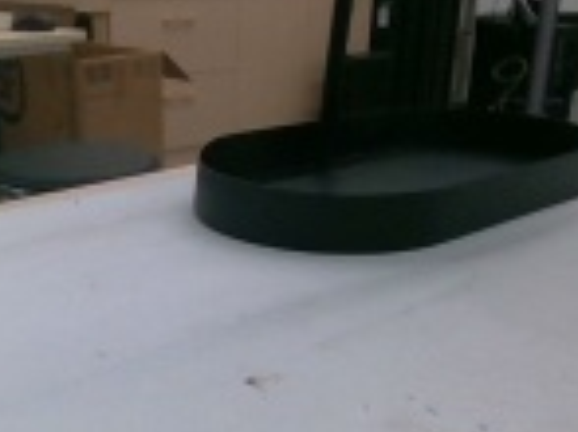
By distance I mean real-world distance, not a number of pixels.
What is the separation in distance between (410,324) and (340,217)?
0.09 metres

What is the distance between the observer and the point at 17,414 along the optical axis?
0.26 metres

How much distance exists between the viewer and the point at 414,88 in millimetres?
3069

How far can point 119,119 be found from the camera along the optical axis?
7.673 feet

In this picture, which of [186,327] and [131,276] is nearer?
[186,327]

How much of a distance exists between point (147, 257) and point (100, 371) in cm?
12.5

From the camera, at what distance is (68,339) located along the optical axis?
320 mm

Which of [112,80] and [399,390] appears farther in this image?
[112,80]

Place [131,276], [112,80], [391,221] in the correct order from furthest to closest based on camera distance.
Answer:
[112,80] > [391,221] > [131,276]

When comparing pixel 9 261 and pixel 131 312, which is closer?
pixel 131 312

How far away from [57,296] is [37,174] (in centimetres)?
107.2

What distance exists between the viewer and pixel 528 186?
1.657 feet

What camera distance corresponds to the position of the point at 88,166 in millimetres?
1453

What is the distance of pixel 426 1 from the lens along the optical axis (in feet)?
9.82

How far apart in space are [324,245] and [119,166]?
1.08 meters

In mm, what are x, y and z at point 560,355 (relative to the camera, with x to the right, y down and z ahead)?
(98, 53, 332)

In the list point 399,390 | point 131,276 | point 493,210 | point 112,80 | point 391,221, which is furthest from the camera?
point 112,80

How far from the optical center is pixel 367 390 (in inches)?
11.65

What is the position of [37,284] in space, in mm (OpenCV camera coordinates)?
(-114, 31, 372)

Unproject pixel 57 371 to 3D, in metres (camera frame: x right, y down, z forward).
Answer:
(-0.083, 0.055, 0.292)

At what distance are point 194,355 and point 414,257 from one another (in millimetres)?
155

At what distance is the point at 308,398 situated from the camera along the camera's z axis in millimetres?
287

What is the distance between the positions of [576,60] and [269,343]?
3964 mm
